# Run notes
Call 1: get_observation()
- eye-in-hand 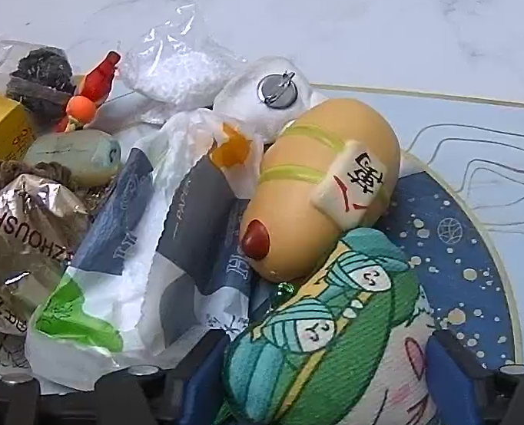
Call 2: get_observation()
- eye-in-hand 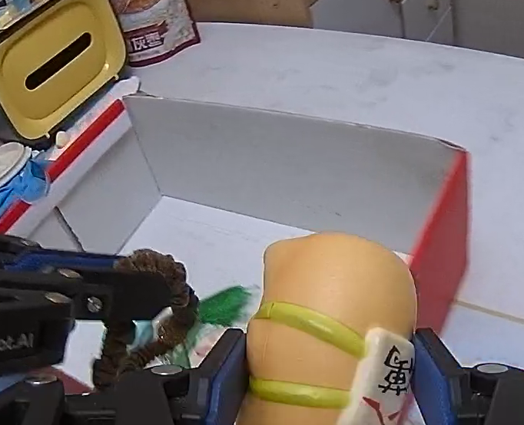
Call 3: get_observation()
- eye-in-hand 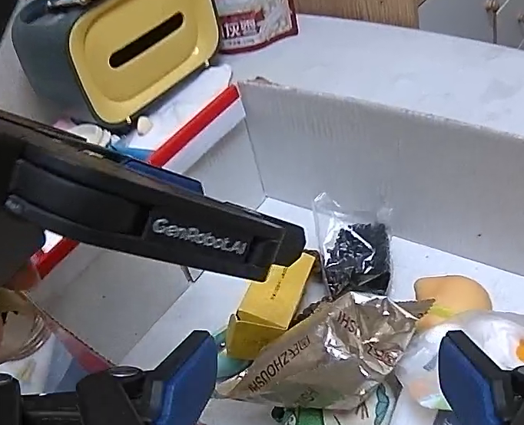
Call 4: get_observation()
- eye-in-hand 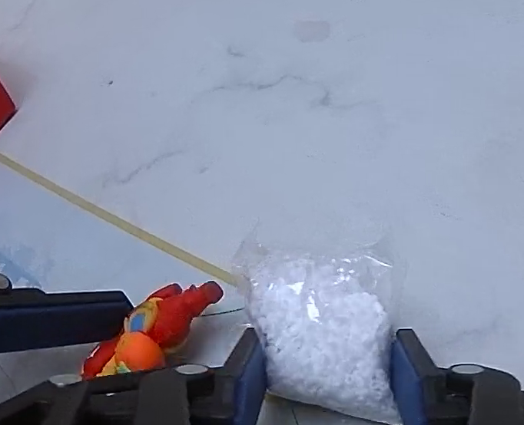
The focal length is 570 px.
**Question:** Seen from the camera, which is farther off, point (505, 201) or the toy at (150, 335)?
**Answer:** point (505, 201)

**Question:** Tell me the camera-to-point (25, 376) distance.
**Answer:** about 20.0 cm

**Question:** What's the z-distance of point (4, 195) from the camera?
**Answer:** about 26.0 cm

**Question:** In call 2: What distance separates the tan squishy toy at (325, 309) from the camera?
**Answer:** about 12.8 cm

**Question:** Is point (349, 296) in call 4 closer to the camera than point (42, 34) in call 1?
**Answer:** yes

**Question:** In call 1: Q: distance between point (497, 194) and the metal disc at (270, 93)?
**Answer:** about 11.1 cm

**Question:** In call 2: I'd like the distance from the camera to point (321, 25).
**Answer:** about 76.0 cm

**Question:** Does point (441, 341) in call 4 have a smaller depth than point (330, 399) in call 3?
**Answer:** yes

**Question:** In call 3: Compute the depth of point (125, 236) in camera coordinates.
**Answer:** about 14.9 cm

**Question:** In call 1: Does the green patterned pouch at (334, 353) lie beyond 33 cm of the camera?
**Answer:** no

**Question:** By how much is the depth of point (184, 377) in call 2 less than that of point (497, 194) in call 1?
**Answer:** 13.7 cm

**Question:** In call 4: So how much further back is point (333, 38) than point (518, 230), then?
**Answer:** about 8.2 cm

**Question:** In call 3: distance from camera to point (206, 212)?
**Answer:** about 16.4 cm

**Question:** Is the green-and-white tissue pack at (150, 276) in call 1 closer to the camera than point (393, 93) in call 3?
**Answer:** yes

